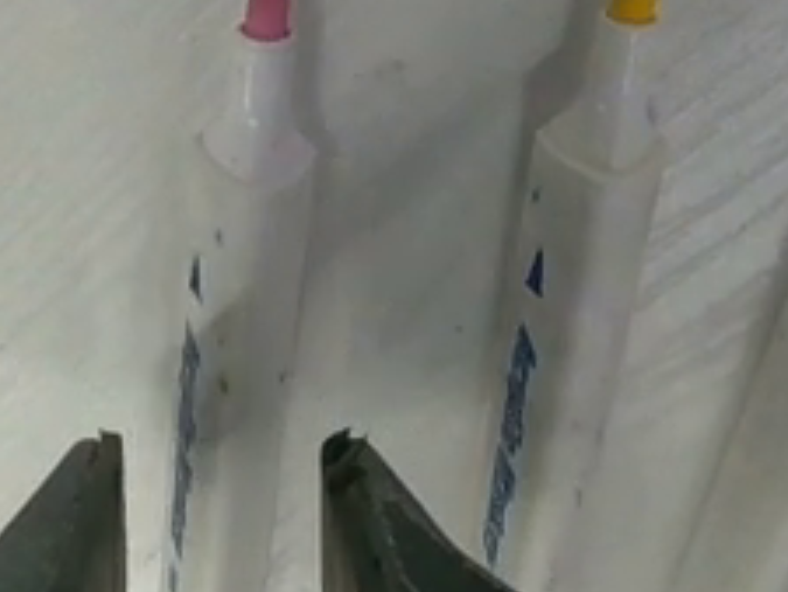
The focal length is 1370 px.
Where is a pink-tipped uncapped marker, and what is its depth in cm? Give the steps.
Location: (236, 334)
Edges: (180, 359), (288, 371)
Size in pixels = sqrt((288 - 180)^2 + (371 - 359)^2) = 109 px
Actual size: about 1.2 cm
Depth = focal length * actual size / size in pixels = 1370 * 1.2 / 109 = 15.1 cm
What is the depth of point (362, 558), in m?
0.11
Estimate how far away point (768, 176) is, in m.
0.14
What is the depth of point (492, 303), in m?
0.15
